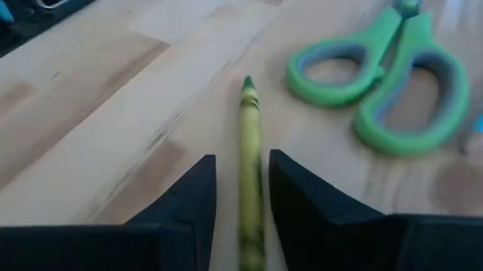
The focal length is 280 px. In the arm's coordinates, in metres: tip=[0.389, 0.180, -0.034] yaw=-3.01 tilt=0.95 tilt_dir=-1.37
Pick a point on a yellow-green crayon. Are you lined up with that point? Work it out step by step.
Yellow-green crayon: at (250, 155)
Spot straight below the gripper: (242, 164)
Error right in the image ≈ 0.002 m
Error up in the image ≈ 0.003 m
Image right, in the arm's axes = (cos(yaw), sin(yaw)) = (cos(-3.01), sin(-3.01)) = (-0.991, -0.131)
Image up, in the arm's axes = (-sin(yaw), cos(yaw)) = (0.131, -0.991)
Move = error right × image right + error up × image up = 0.002 × (-0.991, -0.131) + 0.003 × (0.131, -0.991) = (-0.002, -0.003) m
New position = tip + move = (0.389, 0.180) + (-0.002, -0.003) = (0.387, 0.177) m
Length of the move = √((-0.002)² + (-0.003)²) = 0.004 m
Lined up (within 0.02 m)? 0.004 < 0.02, so yes
